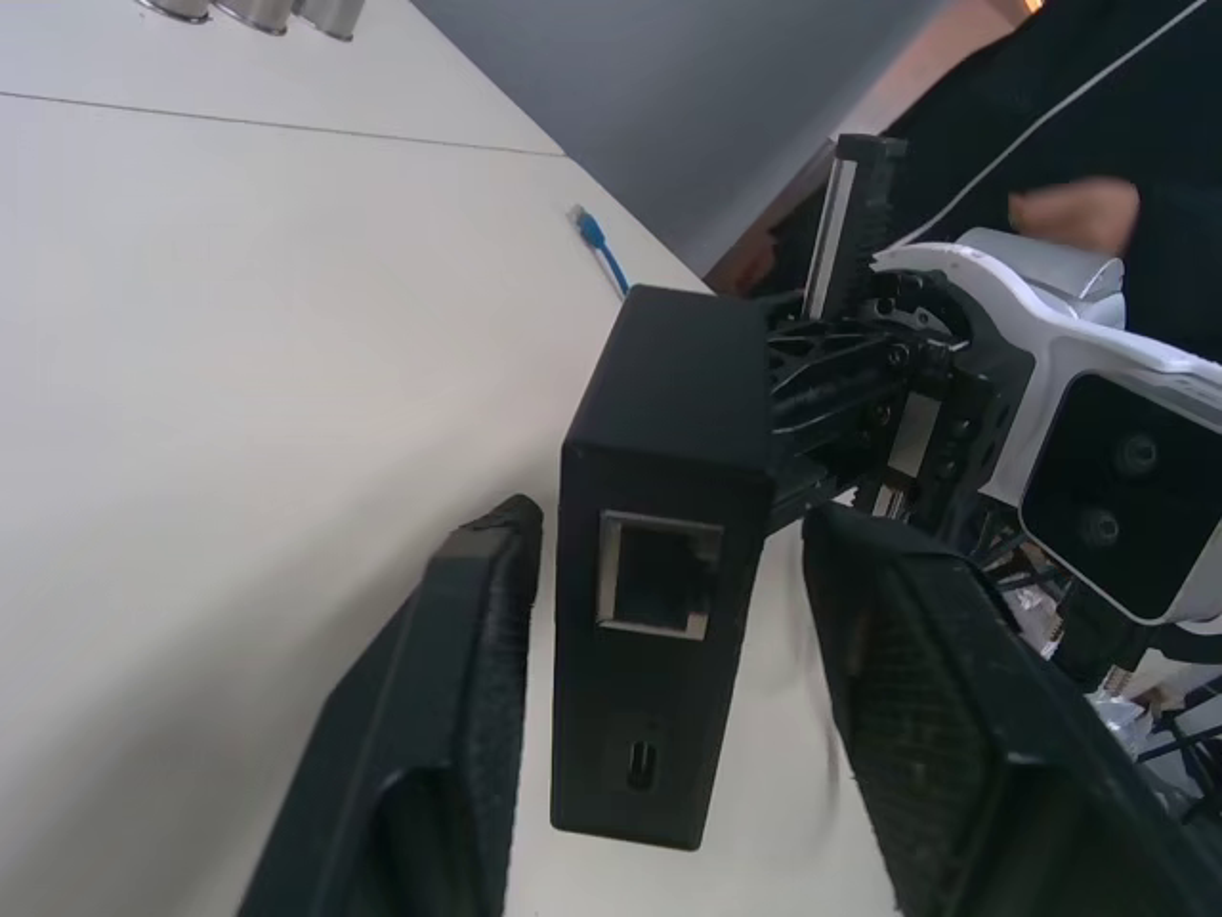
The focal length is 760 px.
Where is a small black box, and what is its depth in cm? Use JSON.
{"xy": [663, 463], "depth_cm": 8.2}
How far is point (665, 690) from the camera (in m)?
0.09
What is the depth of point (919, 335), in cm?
15.7
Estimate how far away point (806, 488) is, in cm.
14.7
